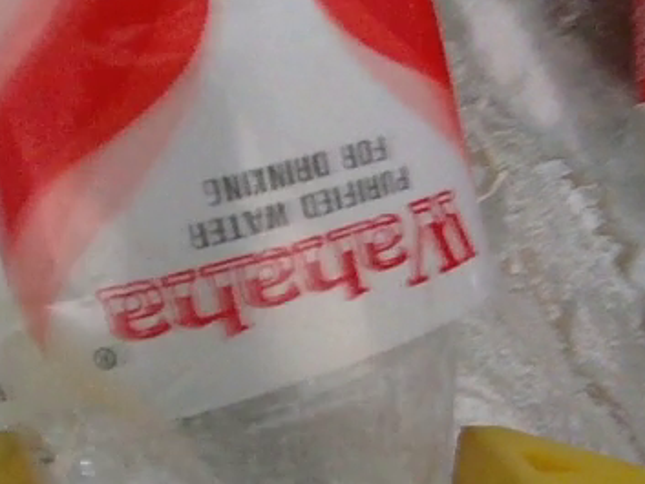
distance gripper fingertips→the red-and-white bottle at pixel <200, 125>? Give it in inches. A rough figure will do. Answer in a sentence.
The red-and-white bottle at pixel <200, 125> sits 2 in from the gripper's fingertips.
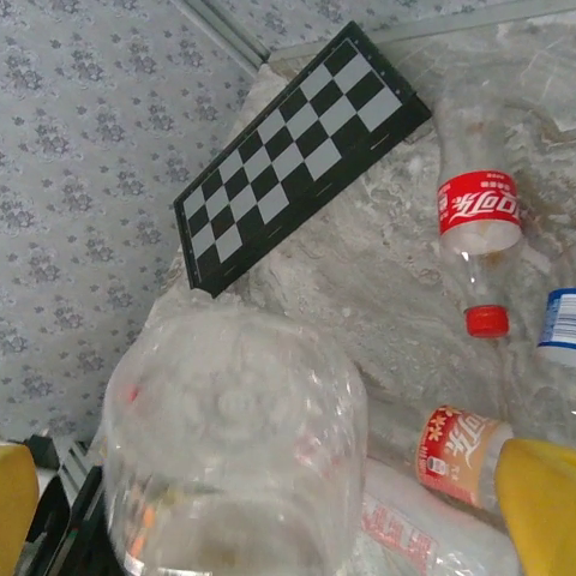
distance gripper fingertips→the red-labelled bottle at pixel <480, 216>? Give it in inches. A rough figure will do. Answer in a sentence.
The red-labelled bottle at pixel <480, 216> sits 13 in from the gripper's fingertips.
